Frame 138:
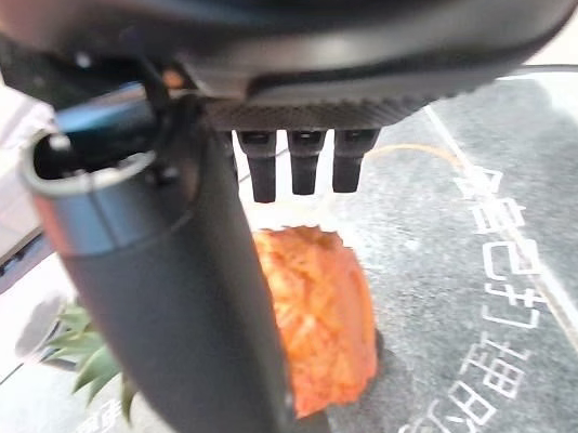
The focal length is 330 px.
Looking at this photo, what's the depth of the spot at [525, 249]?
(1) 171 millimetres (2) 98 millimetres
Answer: (1) 171 millimetres
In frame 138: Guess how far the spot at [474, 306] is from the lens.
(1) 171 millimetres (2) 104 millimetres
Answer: (1) 171 millimetres
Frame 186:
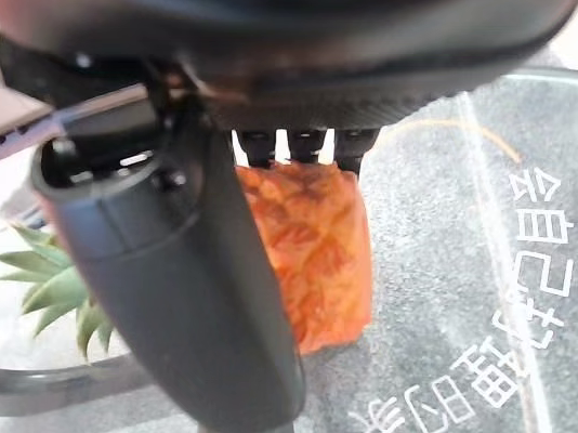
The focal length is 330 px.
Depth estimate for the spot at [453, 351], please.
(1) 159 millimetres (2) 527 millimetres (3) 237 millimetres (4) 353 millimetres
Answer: (1) 159 millimetres
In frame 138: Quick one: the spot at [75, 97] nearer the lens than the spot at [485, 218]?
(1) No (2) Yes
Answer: (2) Yes
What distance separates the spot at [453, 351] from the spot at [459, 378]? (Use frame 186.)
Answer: 12 millimetres.
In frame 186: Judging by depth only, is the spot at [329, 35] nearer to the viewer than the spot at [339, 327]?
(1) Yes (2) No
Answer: (1) Yes
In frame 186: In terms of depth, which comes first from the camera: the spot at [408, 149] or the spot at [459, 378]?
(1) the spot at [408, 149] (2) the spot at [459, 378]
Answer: (2) the spot at [459, 378]
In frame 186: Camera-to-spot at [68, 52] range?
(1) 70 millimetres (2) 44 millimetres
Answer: (2) 44 millimetres
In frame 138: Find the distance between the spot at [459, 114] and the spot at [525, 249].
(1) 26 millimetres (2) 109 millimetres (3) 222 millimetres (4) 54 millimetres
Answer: (2) 109 millimetres
